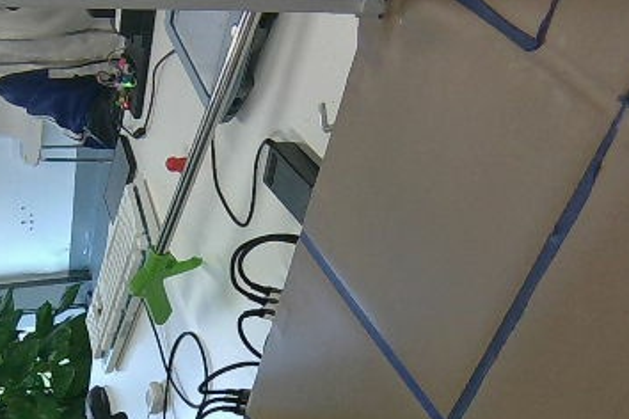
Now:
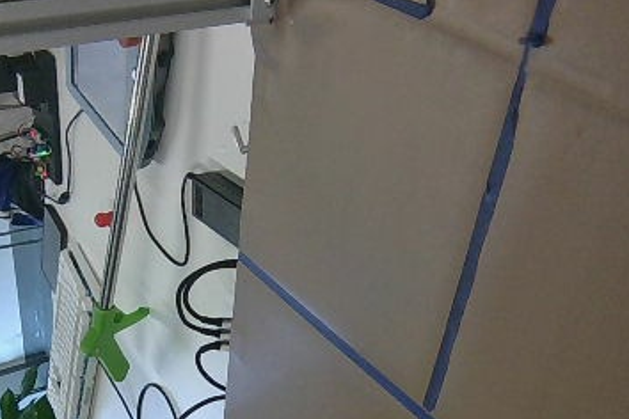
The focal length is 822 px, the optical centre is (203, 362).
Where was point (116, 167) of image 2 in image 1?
[198, 117]
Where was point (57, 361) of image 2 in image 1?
[102, 289]
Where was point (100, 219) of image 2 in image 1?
[171, 162]
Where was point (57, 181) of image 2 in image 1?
[136, 115]
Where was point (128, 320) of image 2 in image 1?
[180, 268]
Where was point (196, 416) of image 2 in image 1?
[227, 376]
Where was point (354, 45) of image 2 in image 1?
[456, 60]
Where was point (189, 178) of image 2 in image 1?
[267, 144]
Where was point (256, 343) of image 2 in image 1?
[300, 321]
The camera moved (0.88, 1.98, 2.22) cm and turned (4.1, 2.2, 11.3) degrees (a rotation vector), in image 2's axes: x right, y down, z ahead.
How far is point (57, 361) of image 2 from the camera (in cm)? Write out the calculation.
In image 1: (102, 289)
Lens distortion: small
Without the rotation = (102, 289) rotated by (-4.1, -2.2, -11.3) degrees = (64, 372)
Disparity in y = 372 - 361 = 11 px
Pixels from centre = 372 - 362 = 10 px
Depth = (focal length × move down - pixels from centre × move ahead) / disparity = (822 × 1.98 - 10 × 2.22) / 11 = (1627.56 - 22.2) / 11 = 1605.36 / 11 = 145.9 cm
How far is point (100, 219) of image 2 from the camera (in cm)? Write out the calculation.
In image 1: (171, 162)
Lens distortion: small
Without the rotation = (171, 162) rotated by (-4.1, -2.2, -11.3) degrees = (108, 236)
Disparity in y = 236 - 219 = 17 px
Pixels from centre = 236 - 362 = -126 px
Depth = (focal length × move down - pixels from centre × move ahead) / disparity = (822 × 1.98 - (-126) × 2.22) / 17 = (1627.56 - (-279.72)) / 17 = 1907.28 / 17 = 112.2 cm
